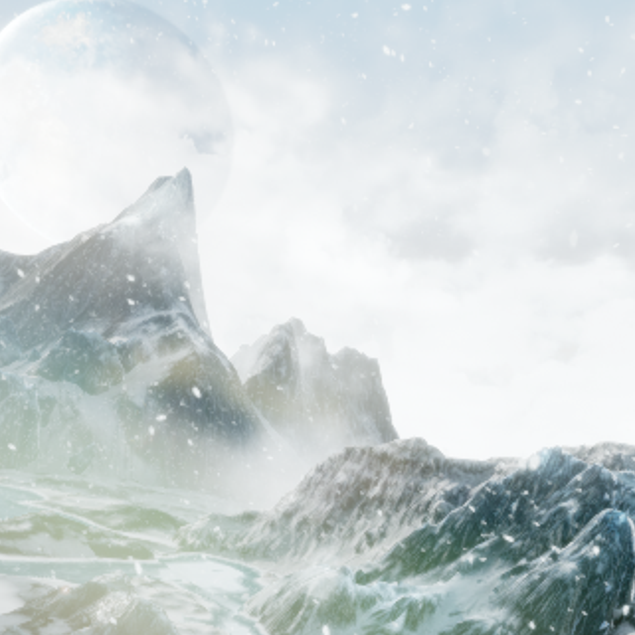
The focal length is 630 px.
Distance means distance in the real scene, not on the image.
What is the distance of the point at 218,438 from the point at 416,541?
28.7 metres

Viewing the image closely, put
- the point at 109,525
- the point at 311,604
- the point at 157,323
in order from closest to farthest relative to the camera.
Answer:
the point at 311,604 < the point at 109,525 < the point at 157,323

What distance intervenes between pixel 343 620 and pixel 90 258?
189ft

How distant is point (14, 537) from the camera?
48.8 feet

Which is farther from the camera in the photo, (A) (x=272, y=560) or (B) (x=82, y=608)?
(A) (x=272, y=560)

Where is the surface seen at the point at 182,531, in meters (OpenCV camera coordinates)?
(-4.80, 7.64, 21.21)

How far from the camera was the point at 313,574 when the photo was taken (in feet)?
45.9

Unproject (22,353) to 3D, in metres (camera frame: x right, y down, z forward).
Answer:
(-26.66, 3.28, 54.17)

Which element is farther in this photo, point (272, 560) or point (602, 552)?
point (272, 560)

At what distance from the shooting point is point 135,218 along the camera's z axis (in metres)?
71.6

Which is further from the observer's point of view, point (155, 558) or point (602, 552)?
point (155, 558)

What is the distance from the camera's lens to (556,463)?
1825 centimetres

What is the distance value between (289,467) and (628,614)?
3932cm

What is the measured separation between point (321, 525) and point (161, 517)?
657cm

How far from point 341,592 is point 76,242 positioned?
63.0m

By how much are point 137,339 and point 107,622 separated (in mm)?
43154

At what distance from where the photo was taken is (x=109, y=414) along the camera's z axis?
4136cm

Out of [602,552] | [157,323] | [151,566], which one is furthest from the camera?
[157,323]

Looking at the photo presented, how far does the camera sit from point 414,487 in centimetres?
2173

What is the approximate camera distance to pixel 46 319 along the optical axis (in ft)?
189

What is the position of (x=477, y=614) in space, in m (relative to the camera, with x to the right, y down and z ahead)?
(3.44, 6.48, 13.48)

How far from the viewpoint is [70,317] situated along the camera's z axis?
58373 millimetres

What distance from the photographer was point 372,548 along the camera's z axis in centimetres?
1983
